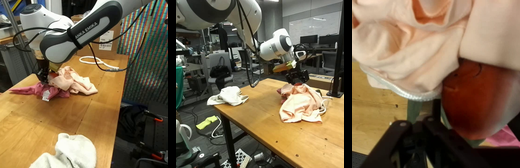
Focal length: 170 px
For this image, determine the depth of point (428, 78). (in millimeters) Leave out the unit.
128

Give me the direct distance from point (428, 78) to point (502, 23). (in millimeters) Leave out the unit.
64

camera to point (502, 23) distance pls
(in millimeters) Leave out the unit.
112

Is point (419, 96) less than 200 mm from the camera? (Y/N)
Y

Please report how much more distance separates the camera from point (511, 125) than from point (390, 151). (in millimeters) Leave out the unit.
55

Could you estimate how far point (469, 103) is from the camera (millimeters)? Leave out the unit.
128

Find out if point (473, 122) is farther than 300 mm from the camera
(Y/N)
N

